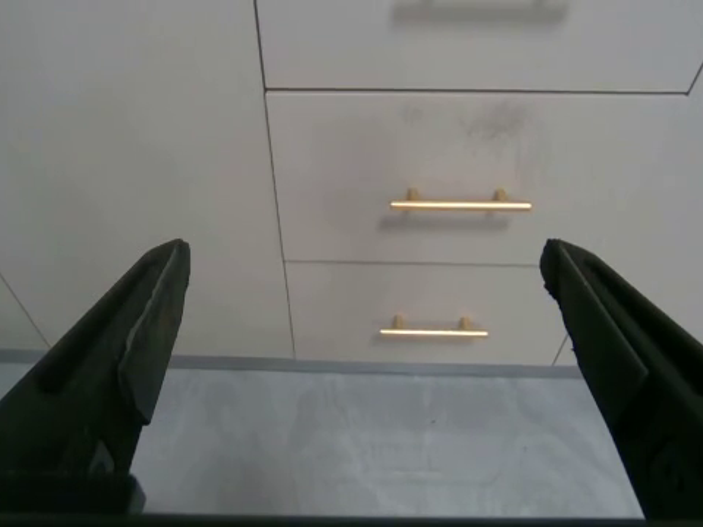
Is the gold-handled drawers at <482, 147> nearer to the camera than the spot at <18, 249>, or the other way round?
The gold-handled drawers at <482, 147>.

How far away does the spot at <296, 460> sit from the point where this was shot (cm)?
Approx. 71.7 cm.

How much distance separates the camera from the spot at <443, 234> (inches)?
Approx. 23.4 in.

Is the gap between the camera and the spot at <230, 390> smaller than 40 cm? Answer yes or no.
No.

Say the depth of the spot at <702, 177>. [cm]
Approx. 54.3 cm.

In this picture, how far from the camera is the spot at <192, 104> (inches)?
Approx. 18.4 in.

